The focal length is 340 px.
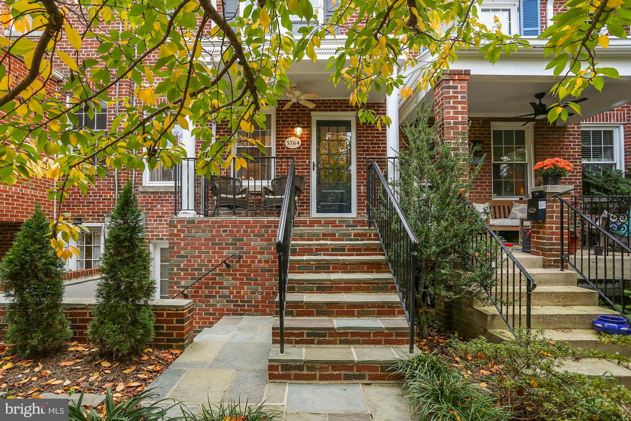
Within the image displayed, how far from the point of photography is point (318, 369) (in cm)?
307

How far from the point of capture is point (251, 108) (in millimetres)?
2852

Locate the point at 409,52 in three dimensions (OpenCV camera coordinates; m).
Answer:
(1.93, -3.23, 6.98)

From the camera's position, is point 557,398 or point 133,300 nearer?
point 557,398

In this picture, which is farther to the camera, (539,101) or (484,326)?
(539,101)

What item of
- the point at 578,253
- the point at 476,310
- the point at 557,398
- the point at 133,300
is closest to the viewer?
the point at 557,398

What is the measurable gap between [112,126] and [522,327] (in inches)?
135

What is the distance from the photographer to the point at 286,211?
13.7 feet

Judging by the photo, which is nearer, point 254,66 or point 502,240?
point 254,66

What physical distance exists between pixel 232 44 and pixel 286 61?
91cm

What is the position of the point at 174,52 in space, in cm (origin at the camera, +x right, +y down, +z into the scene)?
(-79, -89, 191)

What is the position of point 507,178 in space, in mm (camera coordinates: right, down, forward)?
(4558, -767, 8070)

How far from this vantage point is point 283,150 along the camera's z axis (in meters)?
7.65

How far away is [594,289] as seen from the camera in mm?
4551

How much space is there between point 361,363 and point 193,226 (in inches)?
143

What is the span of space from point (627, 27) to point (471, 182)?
6.73 m

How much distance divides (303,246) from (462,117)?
3004 millimetres

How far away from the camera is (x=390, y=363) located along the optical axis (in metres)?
3.06

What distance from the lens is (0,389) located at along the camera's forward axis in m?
2.81

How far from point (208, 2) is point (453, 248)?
3.64 metres

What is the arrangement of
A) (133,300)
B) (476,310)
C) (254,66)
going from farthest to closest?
(476,310) → (133,300) → (254,66)

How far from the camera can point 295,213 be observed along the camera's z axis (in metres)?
6.91

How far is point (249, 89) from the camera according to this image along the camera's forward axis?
2.36m
